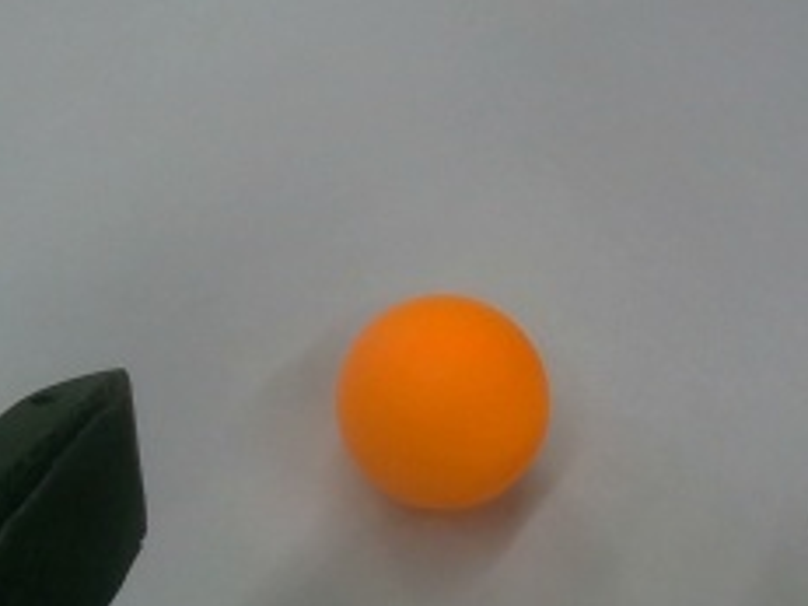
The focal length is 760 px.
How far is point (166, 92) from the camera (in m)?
0.224
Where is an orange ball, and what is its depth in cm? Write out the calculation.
Pixel: (442, 390)
Edges: (442, 295), (442, 506)
Size in the image = 506 − 295 = 211 px
Actual size ≈ 3.8 cm
Depth = focal length × actual size / size in the image = 760 × 3.8 / 211 = 13.7 cm
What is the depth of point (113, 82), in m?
0.224
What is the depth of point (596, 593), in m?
0.147
